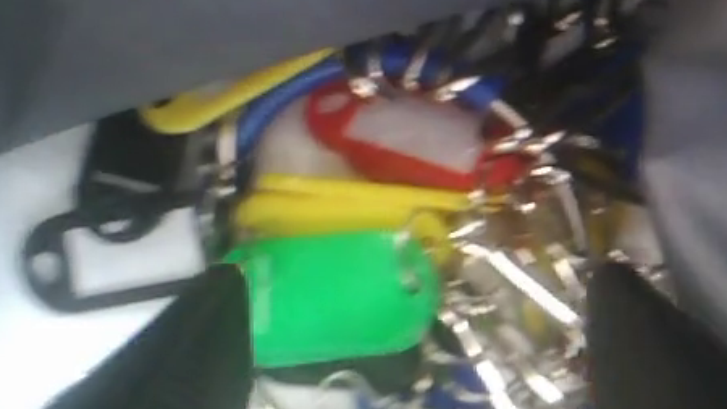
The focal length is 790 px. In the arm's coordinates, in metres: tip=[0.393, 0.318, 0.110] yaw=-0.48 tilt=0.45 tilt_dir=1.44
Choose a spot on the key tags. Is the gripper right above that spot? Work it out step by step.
Key tags: pixel (340, 295)
Where the gripper would land: (446, 297)
Gap right in the picture ≈ -0.021 m
Gap up in the picture ≈ 0.001 m
Picture right, in the arm's axes = (cos(yaw), sin(yaw)) = (cos(-0.48), sin(-0.48)) = (0.887, -0.462)
Picture up, in the arm's axes = (-sin(yaw), cos(yaw)) = (0.462, 0.887)
Move = gap right × picture right + gap up × picture up = -0.021 × (0.887, -0.462) + 0.001 × (0.462, 0.887) = (-0.018, 0.011) m
Target = tip + move = (0.393, 0.318) + (-0.018, 0.011) = (0.375, 0.329) m
Distance to move = √((-0.018)² + 0.011²) = 0.021 m
Lined up (within 0.02 m)? 0.021 ≥ 0.02, so no
